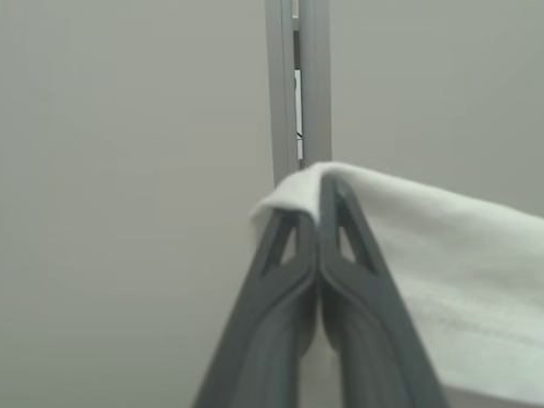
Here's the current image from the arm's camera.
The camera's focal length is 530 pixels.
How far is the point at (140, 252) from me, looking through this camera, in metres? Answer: 0.648m.
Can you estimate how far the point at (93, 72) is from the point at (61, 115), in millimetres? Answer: 59mm.
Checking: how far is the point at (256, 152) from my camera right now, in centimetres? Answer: 63.7cm.
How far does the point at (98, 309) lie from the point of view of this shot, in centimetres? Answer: 66.0cm.
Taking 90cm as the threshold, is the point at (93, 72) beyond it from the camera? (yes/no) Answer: No.
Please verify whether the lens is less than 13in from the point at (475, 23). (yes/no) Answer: No.
